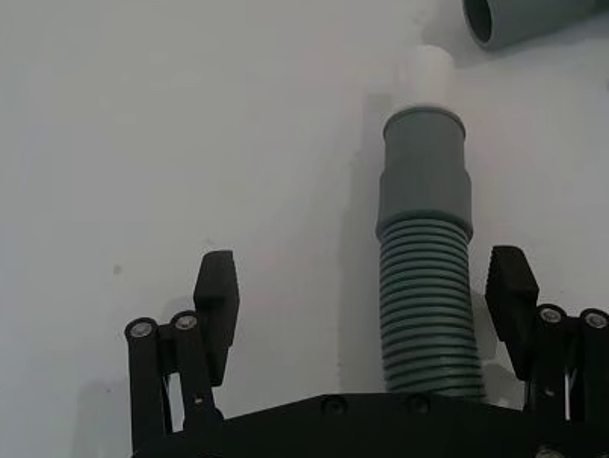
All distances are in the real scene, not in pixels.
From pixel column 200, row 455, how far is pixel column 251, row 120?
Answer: 0.103 metres
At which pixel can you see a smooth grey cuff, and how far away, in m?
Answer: column 425, row 159, 0.140 metres
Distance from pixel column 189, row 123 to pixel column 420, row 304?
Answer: 0.085 metres
